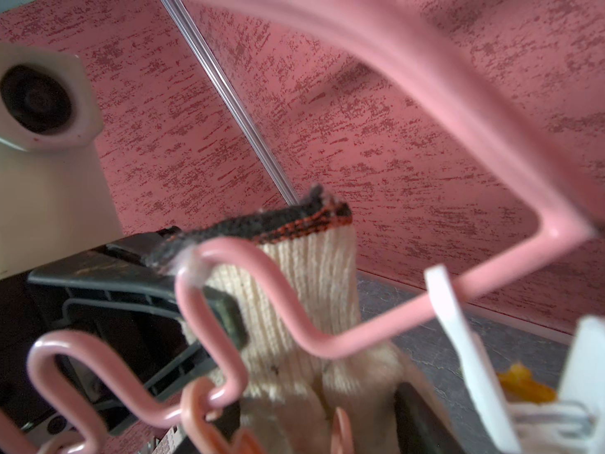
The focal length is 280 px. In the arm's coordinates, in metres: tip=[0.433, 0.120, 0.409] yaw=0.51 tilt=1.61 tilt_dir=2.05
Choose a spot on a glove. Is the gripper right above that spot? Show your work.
Glove: at (310, 274)
Going straight down, the gripper lands at: (317, 400)
Error right in the picture ≈ 0.021 m (measured parallel to the ground, though from here the point appears left of the landing spot)
Error up in the picture ≈ 0.000 m
Picture right, in the arm's axes = (cos(yaw), sin(yaw)) = (cos(0.51), sin(0.51)) = (0.873, 0.488)
Picture up, in the arm's axes = (-sin(yaw), cos(yaw)) = (-0.488, 0.873)
Move = error right · picture right + error up · picture up = 0.021 · (0.873, 0.488) + 0.000 · (-0.488, 0.873) = (0.018, 0.010) m
Target = tip + move = (0.433, 0.120) + (0.018, 0.010) = (0.451, 0.130) m
Length of the move = √(0.018² + 0.010²) = 0.021 m
Lined up (within 0.02 m)? 0.021 ≥ 0.02, so no
